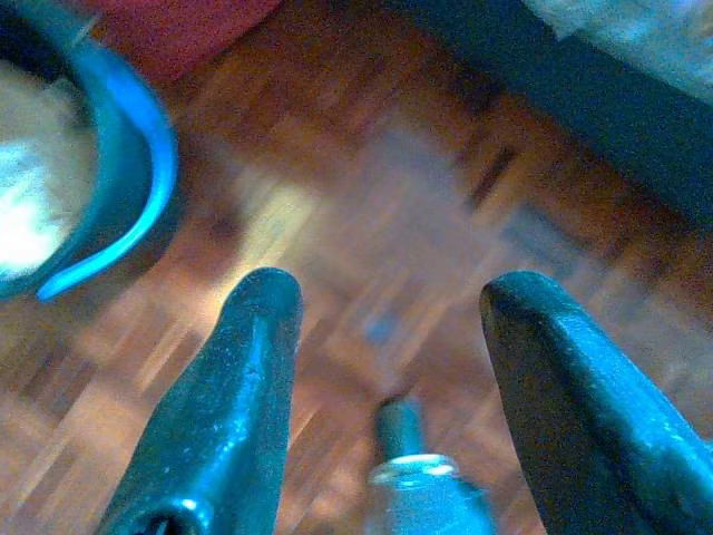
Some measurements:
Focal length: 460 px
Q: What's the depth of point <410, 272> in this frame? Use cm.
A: ~69.8 cm.
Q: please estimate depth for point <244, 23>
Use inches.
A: ~26.1 in.
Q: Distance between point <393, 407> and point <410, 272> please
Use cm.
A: ~20.4 cm.
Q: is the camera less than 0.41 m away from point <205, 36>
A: No.
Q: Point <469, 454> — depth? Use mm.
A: ~691 mm.
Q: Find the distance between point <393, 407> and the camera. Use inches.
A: ~25.7 in.
